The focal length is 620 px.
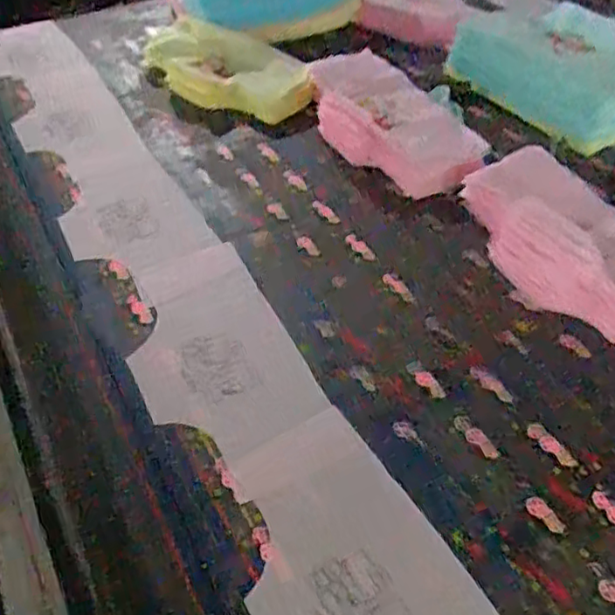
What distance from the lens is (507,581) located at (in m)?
0.471

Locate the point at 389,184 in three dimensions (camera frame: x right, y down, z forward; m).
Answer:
(0.113, -0.169, 0.864)

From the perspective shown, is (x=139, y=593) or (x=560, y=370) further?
(x=560, y=370)

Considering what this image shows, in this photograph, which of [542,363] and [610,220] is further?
[610,220]

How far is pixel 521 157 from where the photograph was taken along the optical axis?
758 millimetres

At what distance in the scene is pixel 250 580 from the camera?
0.466m

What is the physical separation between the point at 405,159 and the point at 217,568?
0.612 m

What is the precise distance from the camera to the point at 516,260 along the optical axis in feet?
2.273

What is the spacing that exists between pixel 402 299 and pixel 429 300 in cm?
2.9

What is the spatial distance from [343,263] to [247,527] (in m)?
0.333

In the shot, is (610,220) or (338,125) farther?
(338,125)

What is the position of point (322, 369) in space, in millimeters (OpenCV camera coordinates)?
(15, 60, 604)

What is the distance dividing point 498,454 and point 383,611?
0.172 m

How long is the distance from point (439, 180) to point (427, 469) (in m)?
0.469

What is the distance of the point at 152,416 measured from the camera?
58.1 cm

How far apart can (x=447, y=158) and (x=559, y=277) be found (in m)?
0.284

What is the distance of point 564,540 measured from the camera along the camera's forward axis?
1.589 ft

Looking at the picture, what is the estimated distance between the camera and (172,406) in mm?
579

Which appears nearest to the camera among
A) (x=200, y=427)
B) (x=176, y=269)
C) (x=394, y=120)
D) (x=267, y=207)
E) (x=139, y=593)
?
(x=139, y=593)

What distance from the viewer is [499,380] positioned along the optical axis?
23.27 inches

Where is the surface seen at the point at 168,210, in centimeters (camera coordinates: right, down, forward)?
(-17.9, -12.5, 80.2)

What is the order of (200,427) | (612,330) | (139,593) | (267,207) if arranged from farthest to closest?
(267,207)
(612,330)
(200,427)
(139,593)

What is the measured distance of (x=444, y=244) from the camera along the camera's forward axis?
72.8 centimetres
